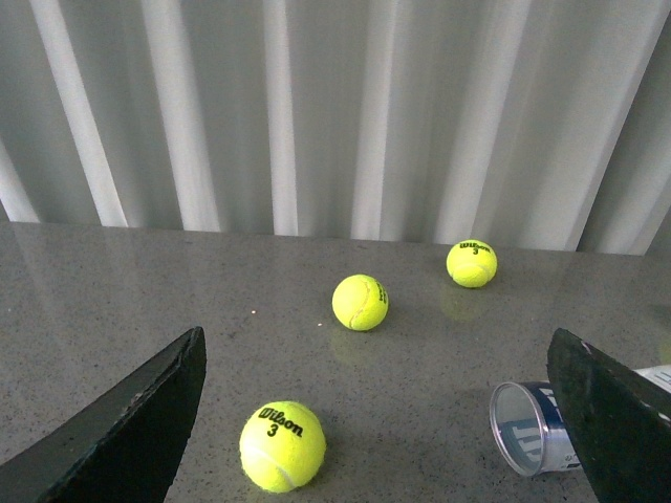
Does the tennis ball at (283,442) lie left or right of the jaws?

left

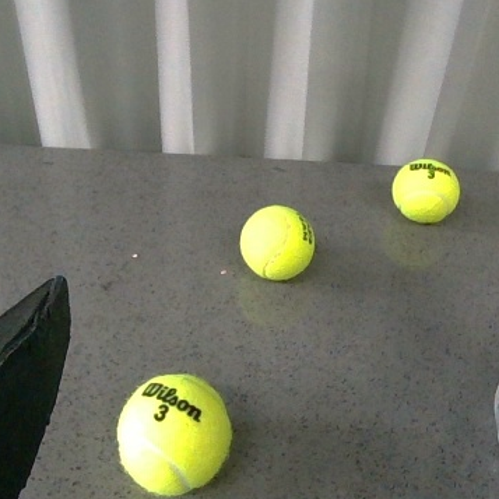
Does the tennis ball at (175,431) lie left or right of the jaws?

left

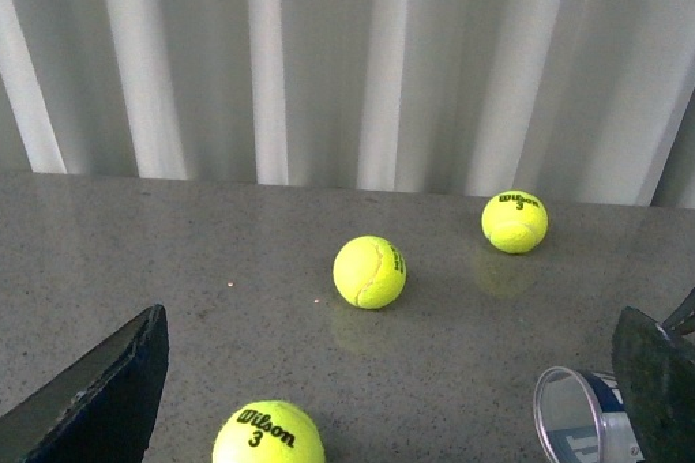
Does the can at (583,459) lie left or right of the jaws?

right

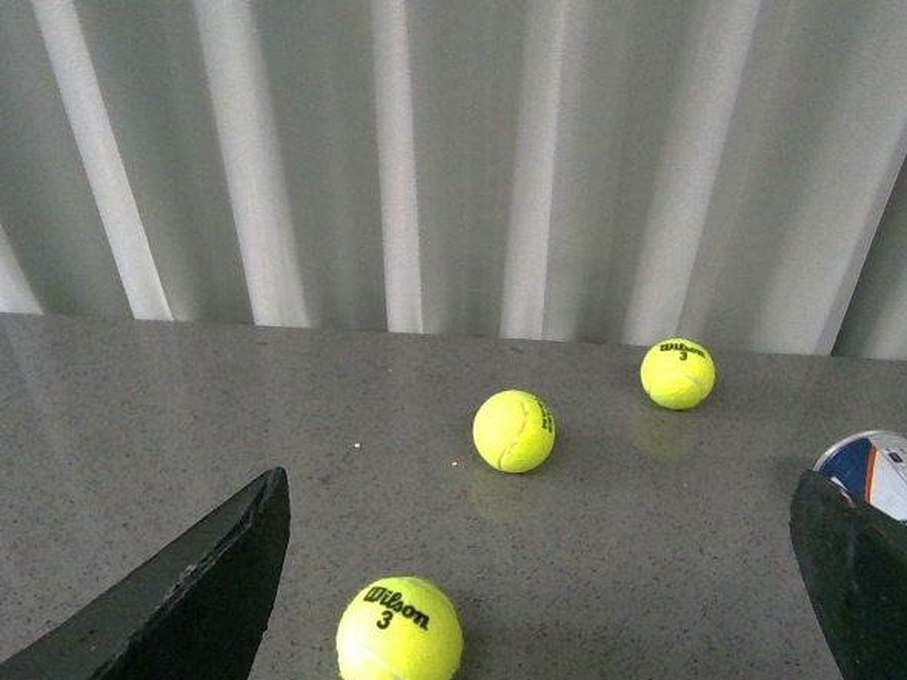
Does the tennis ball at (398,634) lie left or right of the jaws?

left

